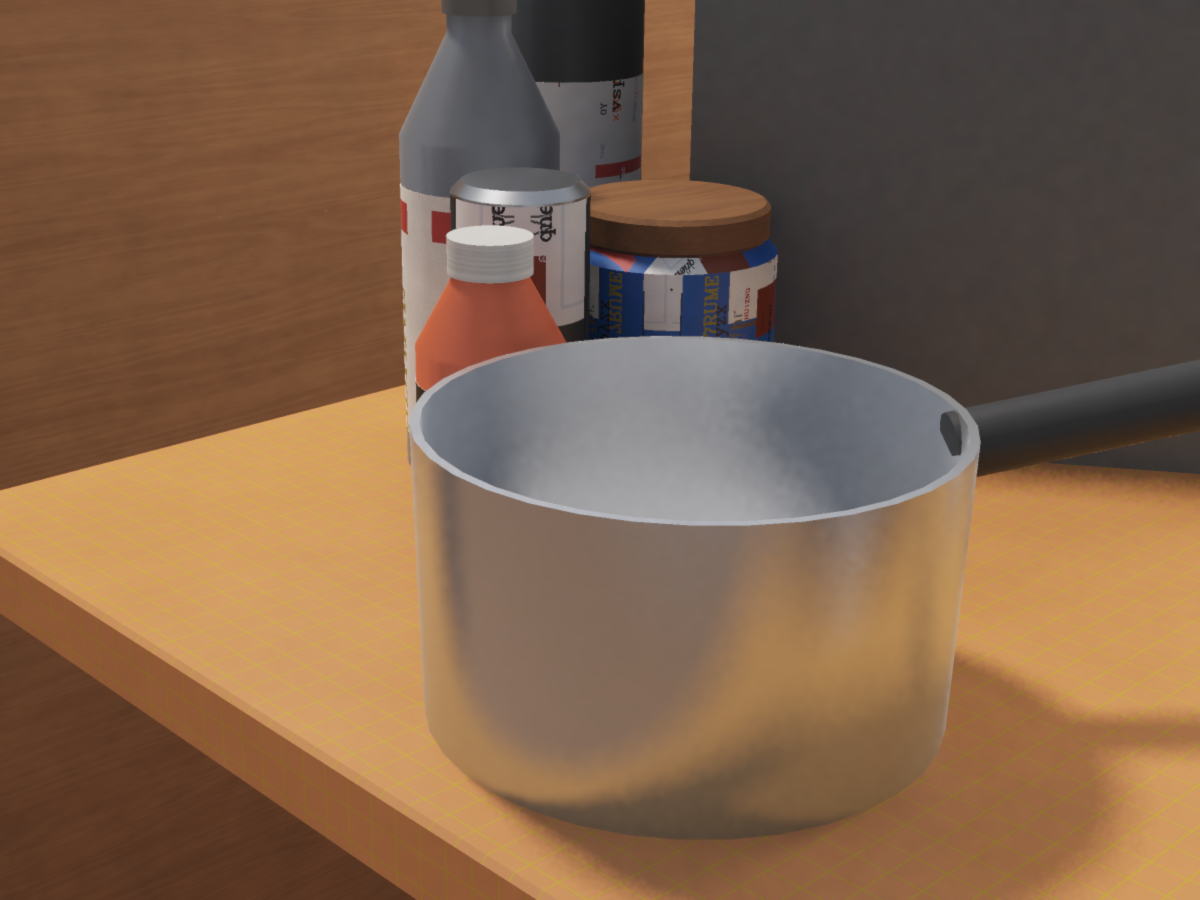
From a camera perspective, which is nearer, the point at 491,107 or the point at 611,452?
the point at 611,452

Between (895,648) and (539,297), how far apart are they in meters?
0.196

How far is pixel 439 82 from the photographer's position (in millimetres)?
699

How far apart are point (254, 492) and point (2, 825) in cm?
50.4

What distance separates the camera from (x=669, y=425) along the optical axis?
620 millimetres

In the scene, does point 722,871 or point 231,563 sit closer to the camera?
point 722,871

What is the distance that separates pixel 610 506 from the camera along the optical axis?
24.67 inches

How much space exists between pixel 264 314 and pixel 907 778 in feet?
2.402

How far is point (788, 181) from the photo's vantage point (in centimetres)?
75.1

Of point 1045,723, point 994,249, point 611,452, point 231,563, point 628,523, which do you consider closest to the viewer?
point 628,523

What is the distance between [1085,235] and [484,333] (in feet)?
0.921

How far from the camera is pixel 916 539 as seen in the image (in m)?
0.481

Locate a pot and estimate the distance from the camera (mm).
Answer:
(714,618), 464 mm

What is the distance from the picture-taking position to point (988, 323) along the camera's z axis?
756 mm

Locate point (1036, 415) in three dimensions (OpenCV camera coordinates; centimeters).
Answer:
(13.3, -1.0, 53.8)

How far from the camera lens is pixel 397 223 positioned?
1.211 m

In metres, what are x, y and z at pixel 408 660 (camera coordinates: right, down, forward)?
(-0.064, 0.070, 0.588)

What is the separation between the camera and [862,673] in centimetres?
48.5
